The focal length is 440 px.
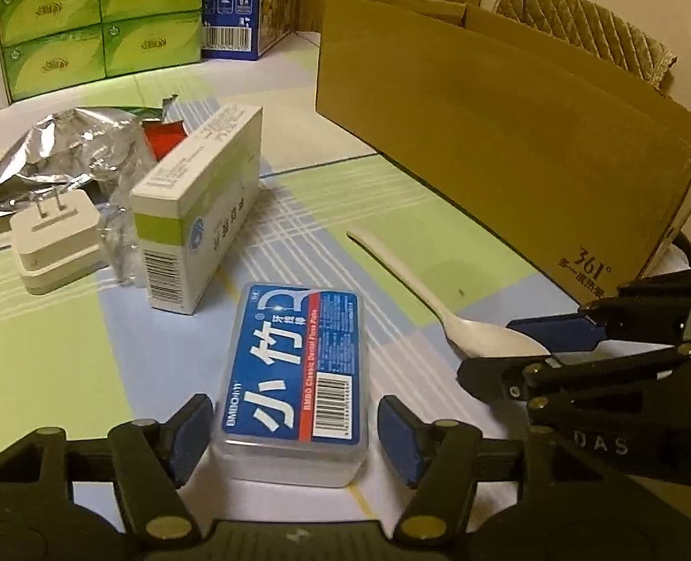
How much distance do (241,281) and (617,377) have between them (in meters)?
0.192

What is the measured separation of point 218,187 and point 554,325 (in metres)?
0.182

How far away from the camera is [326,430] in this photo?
140 millimetres

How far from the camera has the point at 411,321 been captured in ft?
0.767

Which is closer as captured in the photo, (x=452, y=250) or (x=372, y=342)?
(x=372, y=342)

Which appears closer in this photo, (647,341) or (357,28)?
(647,341)

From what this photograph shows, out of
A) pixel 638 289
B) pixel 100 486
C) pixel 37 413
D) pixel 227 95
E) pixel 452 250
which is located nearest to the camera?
pixel 100 486

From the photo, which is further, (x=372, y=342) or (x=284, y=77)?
(x=284, y=77)

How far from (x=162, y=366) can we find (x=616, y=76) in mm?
465

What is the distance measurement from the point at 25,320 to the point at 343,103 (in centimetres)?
32.3

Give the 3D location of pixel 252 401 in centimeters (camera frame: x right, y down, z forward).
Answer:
(-3.1, 4.1, 14.2)

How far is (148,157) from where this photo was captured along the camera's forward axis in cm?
22.1

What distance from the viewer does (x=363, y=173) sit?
34.8 centimetres

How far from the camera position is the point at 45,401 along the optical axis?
6.36 inches

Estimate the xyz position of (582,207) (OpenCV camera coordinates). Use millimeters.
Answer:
(147, -45, 238)

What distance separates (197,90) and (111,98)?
103mm

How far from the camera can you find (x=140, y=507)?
61 millimetres

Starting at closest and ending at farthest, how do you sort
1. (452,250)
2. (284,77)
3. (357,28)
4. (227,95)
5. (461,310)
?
(461,310)
(452,250)
(357,28)
(227,95)
(284,77)

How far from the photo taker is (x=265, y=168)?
33.2 cm

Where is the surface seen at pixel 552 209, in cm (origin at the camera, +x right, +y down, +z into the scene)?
(13.5, -4.6, 25.7)

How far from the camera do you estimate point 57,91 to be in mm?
431

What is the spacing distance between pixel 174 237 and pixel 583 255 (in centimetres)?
23.7

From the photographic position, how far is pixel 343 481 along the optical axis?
0.153 m
